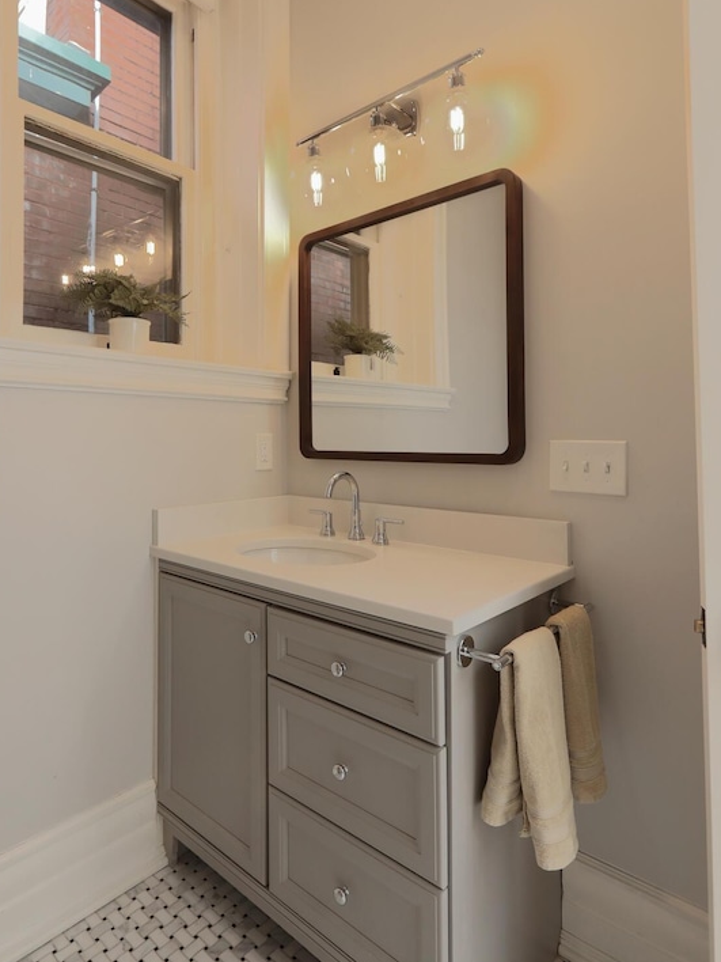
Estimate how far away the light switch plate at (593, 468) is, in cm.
144.1
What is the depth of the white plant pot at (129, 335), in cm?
180.4
